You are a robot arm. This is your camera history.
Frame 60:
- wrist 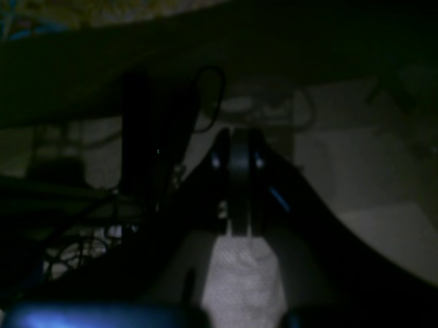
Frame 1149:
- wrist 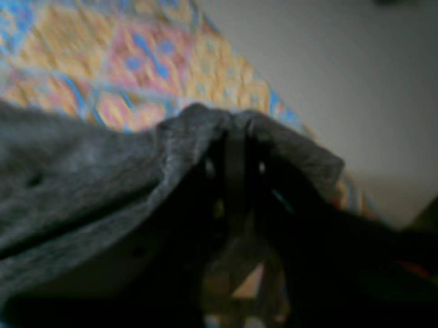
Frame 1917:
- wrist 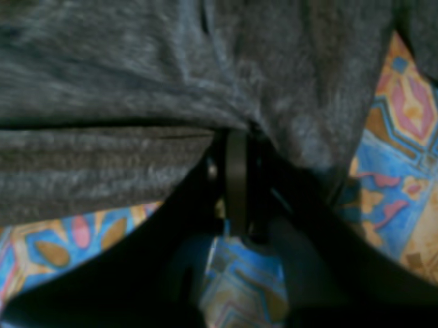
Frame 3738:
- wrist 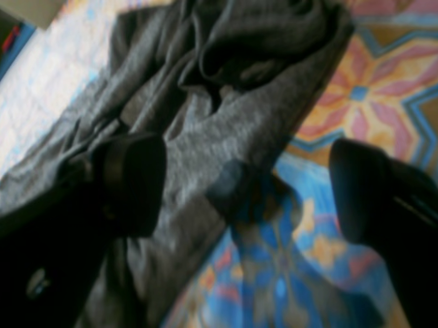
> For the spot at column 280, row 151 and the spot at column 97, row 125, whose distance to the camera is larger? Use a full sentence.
In this photo, of the spot at column 280, row 151 and the spot at column 97, row 125, the more distant one is the spot at column 97, row 125.
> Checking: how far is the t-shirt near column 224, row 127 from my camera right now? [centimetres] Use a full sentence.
The distance between the camera and the t-shirt near column 224, row 127 comes out to 14.8 cm.
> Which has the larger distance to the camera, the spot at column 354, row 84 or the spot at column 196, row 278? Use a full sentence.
Out of the spot at column 354, row 84 and the spot at column 196, row 278, the one further from the camera is the spot at column 196, row 278.
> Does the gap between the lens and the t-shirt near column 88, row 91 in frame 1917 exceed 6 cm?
Yes.
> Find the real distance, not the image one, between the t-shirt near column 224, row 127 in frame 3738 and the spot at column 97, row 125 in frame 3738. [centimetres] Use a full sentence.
The straight-line distance between the t-shirt near column 224, row 127 in frame 3738 and the spot at column 97, row 125 in frame 3738 is 18.7 cm.
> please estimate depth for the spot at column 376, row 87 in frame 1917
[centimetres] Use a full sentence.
Measured from the camera, the spot at column 376, row 87 in frame 1917 is 11.8 cm away.
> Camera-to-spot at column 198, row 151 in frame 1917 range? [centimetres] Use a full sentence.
Along the camera's viewing axis, the spot at column 198, row 151 in frame 1917 is 11.2 cm out.
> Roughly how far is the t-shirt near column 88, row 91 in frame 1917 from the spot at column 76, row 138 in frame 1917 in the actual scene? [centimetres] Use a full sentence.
The vector from the t-shirt near column 88, row 91 in frame 1917 to the spot at column 76, row 138 in frame 1917 has a length of 2.2 cm.
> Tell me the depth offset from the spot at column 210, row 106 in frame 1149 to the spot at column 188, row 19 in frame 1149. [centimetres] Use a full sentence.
Relative to the spot at column 210, row 106 in frame 1149, the spot at column 188, row 19 in frame 1149 is further back by 4.6 cm.
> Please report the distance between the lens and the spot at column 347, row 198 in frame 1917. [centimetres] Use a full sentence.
Along the camera's viewing axis, the spot at column 347, row 198 in frame 1917 is 11.7 cm out.
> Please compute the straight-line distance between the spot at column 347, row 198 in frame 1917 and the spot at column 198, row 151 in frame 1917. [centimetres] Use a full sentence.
The 3D distance between the spot at column 347, row 198 in frame 1917 and the spot at column 198, row 151 in frame 1917 comes to 7.6 cm.
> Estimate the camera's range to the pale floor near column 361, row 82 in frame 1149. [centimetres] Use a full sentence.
The pale floor near column 361, row 82 in frame 1149 sits 27.3 cm from the camera.
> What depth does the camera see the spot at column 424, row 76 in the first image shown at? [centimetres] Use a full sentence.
From the lens, the spot at column 424, row 76 in the first image shown is about 24.9 cm away.
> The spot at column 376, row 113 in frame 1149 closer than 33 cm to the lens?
Yes.
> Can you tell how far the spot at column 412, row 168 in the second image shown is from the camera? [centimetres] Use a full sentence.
Relative to the camera, the spot at column 412, row 168 in the second image shown sits at a depth of 23.2 cm.
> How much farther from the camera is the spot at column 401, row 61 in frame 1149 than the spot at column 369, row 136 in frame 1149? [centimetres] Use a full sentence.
Relative to the spot at column 369, row 136 in frame 1149, the spot at column 401, row 61 in frame 1149 is further back by 4.1 cm.
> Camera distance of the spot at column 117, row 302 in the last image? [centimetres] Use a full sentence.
The distance from the camera to the spot at column 117, row 302 in the last image is 16.0 cm.
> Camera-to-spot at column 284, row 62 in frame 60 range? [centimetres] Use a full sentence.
From the lens, the spot at column 284, row 62 in frame 60 is about 27.2 cm away.
